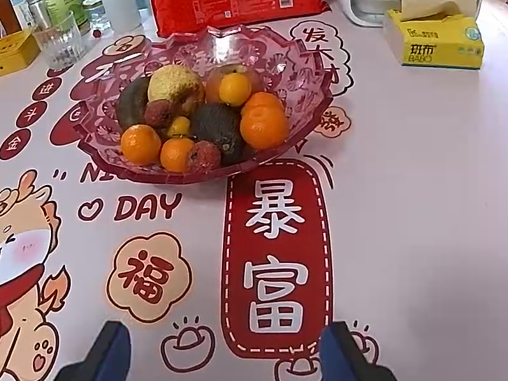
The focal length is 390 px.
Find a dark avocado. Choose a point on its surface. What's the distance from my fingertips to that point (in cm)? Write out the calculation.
Where the fingertips would meet: pixel (227, 334), depth ≈ 12.9 cm
Dark avocado: pixel (214, 122), depth ≈ 37.0 cm
Ahead = object depth - fingertip depth = 37.0 - 12.9 = 24.1 cm
Right of the fingertips ≈ -1.1 cm
Down from the fingertips ≈ -13.8 cm
Straight-line distance = sqrt(ahead^2 + right^2 + down^2) = sqrt(24.1^2 + (-1.1)^2 + (-13.8)^2) = 27.8 cm
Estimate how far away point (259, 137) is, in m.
0.348
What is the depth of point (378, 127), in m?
0.413
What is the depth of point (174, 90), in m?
0.397
